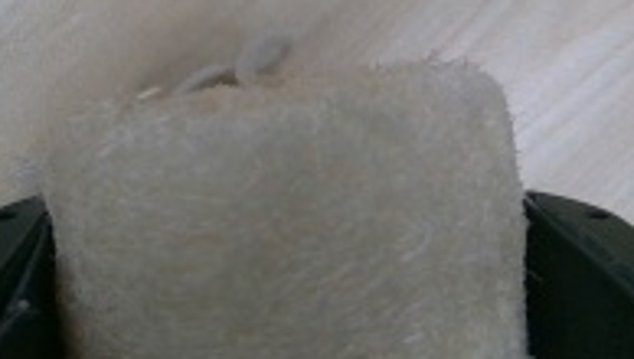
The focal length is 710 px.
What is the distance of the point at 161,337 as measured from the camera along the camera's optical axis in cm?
7.5

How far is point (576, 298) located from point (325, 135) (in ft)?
0.122

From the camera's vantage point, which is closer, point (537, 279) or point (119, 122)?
point (119, 122)

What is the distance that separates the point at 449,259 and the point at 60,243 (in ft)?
0.145

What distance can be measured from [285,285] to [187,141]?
0.018m

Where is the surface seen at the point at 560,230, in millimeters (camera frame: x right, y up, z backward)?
(29, -6, -90)

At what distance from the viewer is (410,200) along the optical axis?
0.077 metres

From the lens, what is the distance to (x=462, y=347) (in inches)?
3.15

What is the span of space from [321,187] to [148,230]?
1.9 cm

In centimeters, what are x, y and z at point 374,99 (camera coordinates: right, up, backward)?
(0.6, 0.8, -7.6)

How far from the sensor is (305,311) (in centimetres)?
7.5

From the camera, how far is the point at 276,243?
0.074 m

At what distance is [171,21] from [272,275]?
65 mm

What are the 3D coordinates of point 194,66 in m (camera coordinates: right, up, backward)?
(-0.022, 0.020, -0.126)

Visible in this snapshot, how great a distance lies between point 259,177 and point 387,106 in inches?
0.61

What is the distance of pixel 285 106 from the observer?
0.073 m

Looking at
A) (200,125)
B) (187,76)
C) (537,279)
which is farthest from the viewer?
(187,76)

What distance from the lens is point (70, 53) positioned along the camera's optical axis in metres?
0.118

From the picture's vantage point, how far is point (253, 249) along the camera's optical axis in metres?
0.074

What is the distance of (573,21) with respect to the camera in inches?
5.96

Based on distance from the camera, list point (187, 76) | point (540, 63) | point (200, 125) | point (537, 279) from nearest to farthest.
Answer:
point (200, 125), point (537, 279), point (187, 76), point (540, 63)

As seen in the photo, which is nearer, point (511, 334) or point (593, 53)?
point (511, 334)

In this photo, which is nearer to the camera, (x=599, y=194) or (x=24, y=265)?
(x=24, y=265)
